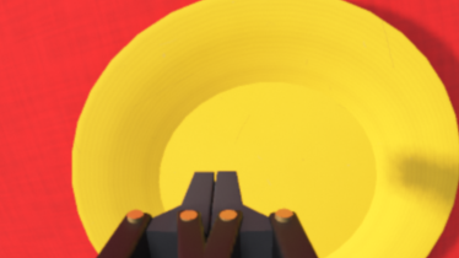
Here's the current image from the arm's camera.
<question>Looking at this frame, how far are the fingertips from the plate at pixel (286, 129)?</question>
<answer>Distance is 6.1 centimeters.</answer>
